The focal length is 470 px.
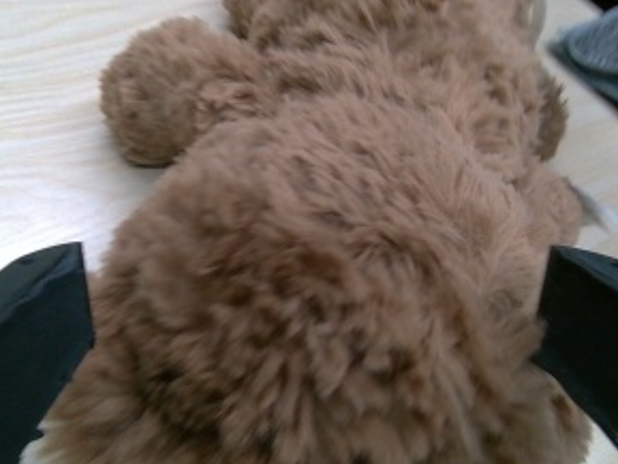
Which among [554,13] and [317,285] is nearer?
[317,285]

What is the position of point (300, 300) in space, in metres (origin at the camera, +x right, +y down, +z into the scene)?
(-0.002, 0.013, 0.088)

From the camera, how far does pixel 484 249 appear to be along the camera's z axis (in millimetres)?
101

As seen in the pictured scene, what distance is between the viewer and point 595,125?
401 mm

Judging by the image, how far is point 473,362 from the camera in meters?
0.091

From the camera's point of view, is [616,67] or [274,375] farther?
[616,67]

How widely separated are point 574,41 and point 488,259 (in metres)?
0.421

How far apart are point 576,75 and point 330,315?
0.452m

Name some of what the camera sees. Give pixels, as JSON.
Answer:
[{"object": "fur", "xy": [330, 291]}]

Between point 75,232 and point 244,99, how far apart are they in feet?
0.315

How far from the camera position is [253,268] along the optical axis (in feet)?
0.299

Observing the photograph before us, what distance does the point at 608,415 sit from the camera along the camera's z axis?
0.079m

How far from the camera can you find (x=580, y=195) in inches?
13.34

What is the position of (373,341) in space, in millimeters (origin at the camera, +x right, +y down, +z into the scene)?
(12, 20, 86)

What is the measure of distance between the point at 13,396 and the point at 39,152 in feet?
0.602

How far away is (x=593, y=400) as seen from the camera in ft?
0.271

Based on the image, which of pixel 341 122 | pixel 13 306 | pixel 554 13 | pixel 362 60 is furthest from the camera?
pixel 554 13

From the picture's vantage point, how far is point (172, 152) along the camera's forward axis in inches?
8.46
